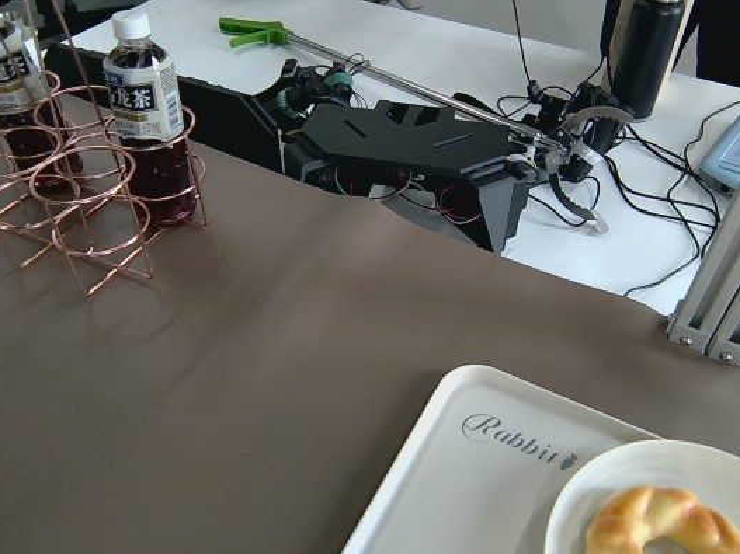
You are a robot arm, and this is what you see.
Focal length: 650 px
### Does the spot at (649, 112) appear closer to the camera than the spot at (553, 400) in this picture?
no

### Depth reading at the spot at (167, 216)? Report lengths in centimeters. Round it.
67 cm

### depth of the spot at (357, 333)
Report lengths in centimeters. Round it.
58 cm

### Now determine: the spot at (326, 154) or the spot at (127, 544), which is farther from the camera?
the spot at (326, 154)

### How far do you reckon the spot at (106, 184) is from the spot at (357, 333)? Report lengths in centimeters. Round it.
36 cm

